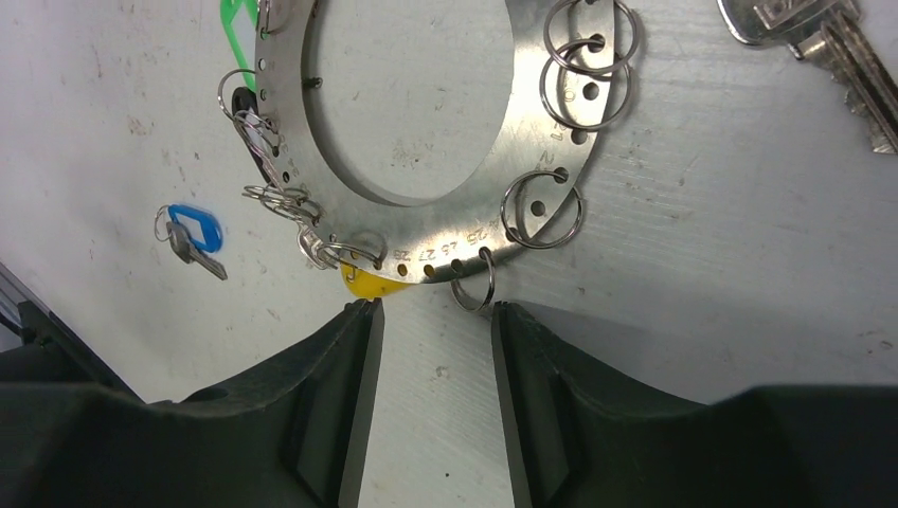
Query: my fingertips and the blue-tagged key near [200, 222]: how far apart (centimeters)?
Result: About 16.1 centimeters
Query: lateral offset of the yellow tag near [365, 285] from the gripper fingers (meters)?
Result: Left 0.028 meters
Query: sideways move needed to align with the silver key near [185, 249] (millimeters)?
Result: Left 146 millimeters
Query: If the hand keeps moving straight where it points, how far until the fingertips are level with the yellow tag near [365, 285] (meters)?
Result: About 0.024 meters
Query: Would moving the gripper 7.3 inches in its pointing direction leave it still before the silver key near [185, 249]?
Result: No
